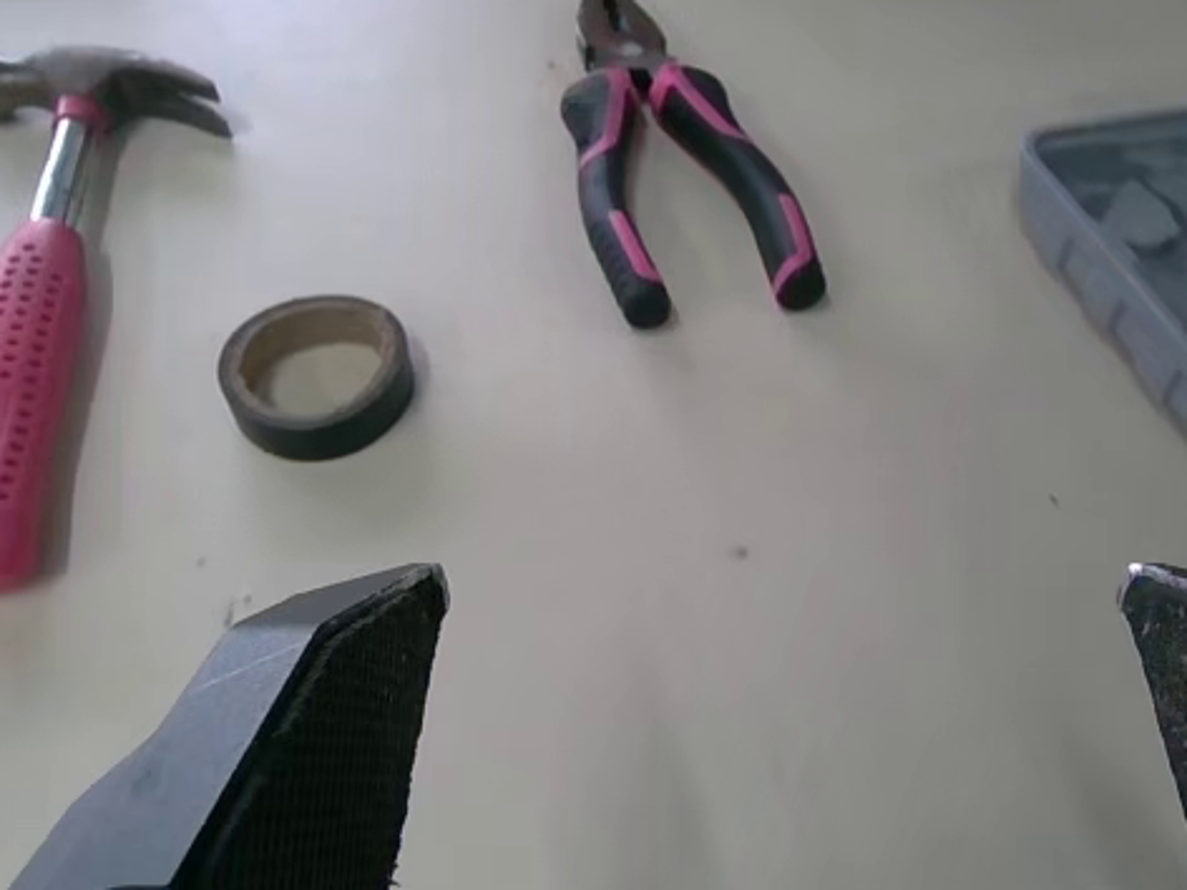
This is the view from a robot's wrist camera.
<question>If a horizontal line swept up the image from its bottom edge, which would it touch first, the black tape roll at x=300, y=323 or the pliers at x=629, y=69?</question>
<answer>the black tape roll</answer>
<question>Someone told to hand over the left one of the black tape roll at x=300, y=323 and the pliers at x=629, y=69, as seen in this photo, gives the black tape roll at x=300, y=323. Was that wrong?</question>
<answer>no</answer>
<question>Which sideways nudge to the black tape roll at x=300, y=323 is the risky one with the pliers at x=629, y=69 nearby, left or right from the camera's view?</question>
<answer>right</answer>
